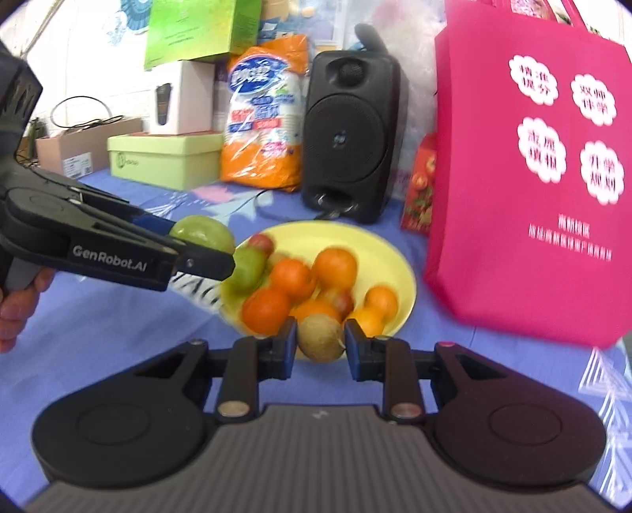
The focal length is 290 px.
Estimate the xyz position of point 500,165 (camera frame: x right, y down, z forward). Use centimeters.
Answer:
(17.1, -8.2, 22.9)

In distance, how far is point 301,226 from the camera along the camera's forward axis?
34.2cm

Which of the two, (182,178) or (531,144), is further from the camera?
(182,178)

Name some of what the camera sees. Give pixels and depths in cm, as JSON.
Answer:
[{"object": "small tan round fruit", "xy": [320, 338], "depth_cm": 12.4}, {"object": "pink bag", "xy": [529, 166], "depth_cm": 22.5}, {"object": "yellow plate", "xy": [389, 253], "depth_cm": 30.7}]

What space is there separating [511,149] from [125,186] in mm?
618

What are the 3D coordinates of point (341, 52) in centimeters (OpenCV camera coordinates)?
(3.0, -25.6, 31.2)

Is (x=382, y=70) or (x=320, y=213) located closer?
(x=382, y=70)

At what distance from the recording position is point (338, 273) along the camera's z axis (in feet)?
0.825

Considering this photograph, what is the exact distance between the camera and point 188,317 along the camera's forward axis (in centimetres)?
23.6

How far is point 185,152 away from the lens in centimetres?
41.9

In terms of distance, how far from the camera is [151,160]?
0.457m

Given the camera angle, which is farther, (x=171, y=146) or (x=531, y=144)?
(x=171, y=146)

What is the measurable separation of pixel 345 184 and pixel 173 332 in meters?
0.271

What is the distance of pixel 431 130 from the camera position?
416 mm

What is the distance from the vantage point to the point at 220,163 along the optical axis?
499 millimetres

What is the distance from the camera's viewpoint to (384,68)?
0.976ft

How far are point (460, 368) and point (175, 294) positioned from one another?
10.15 inches

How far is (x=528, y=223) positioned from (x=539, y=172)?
0.058 meters
